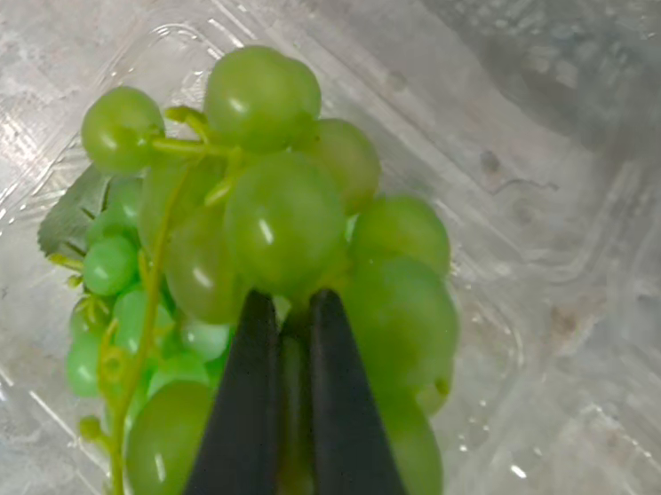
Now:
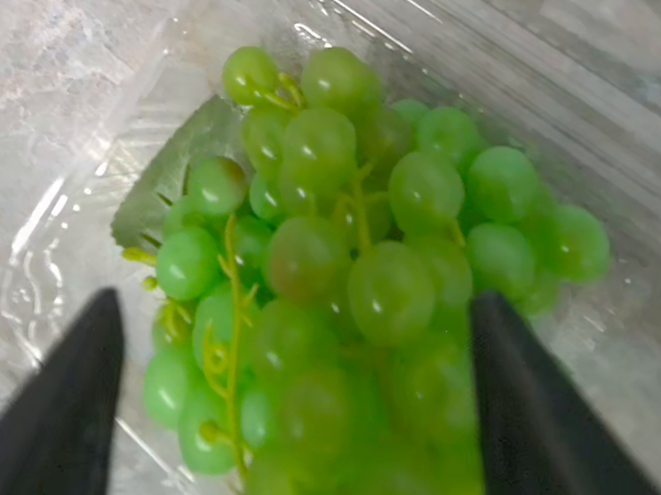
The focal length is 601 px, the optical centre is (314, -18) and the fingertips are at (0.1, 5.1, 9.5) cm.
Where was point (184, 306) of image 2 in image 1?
[104, 300]
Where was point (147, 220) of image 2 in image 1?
[71, 230]
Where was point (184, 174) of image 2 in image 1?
[105, 191]
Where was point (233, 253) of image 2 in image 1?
[146, 257]
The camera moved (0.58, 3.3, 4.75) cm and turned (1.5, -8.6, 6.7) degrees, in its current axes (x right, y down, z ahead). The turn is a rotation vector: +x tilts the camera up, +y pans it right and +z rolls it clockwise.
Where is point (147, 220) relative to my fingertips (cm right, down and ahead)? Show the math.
Match in image 1: (71, 230)
Lens distortion: small
Without the rotation = (71, 230) rotated by (-1.5, 8.6, -6.7) degrees = (198, 258)
Parallax in x = 198 − 147 = 51 px
Pixels from centre = 198 − 314 = -116 px
Depth = (focal length × move right − pixels from centre × move ahead) ÷ parallax = (601 × 0.58 − (-116) × 4.75) ÷ 51 = (348.58 − (-551)) ÷ 51 = 899.58 ÷ 51 = 17.6 cm
Right of the camera ≈ -4.9 cm
Down from the camera ≈ 6.5 cm
From the fingertips = (right, down, depth) − fingertips = (-4.9, 6.5, 17.6) − (0.1, 5.1, 9.5) = (-5.0, 1.4, 8.1) cm
Between the fingers? no
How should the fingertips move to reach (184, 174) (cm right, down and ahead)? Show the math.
Match in image 1: (105, 191)
Lens distortion: small, but non-square pixels can throw off triangulation
Estimated depth ≈ 17.7 cm
Right of the camera ≈ -3.8 cm
Down from the camera ≈ 5.3 cm
From the fingertips = (right, down, depth) − fingertips = (-3.8, 5.3, 17.7) − (0.1, 5.1, 9.5) = (-3.9, 0.2, 8.2) cm
Between the fingers? no
